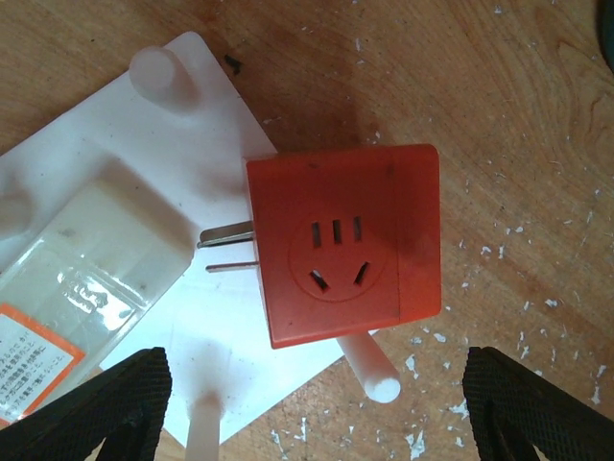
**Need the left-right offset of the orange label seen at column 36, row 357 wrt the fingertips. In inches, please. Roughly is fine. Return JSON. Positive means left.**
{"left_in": 4}

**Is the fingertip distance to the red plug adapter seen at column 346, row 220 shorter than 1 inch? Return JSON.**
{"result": false}

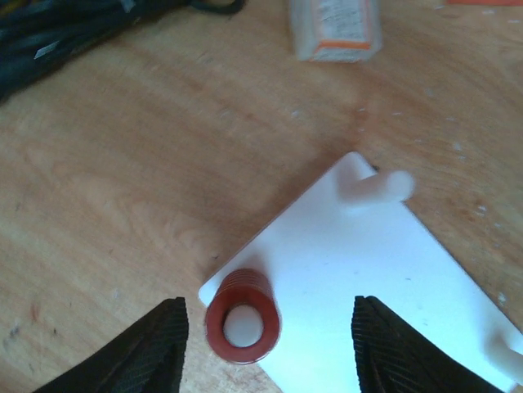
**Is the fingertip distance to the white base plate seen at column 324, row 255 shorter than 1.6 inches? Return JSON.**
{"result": false}

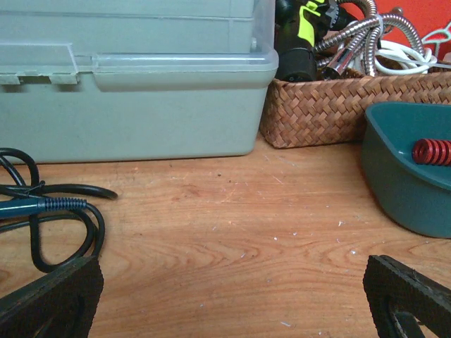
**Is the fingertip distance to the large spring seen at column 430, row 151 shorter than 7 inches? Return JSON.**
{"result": false}

